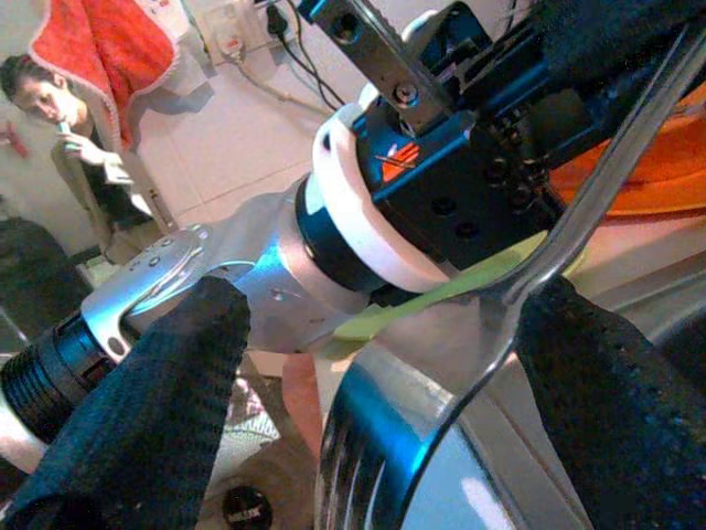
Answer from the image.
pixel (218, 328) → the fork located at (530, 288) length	2.5 inches
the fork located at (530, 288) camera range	3.6 inches
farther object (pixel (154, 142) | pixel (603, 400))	Pixel (154, 142)
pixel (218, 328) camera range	3.3 inches
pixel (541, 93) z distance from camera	3.9 inches
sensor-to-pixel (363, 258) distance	4.9 inches
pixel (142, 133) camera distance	29.4 inches
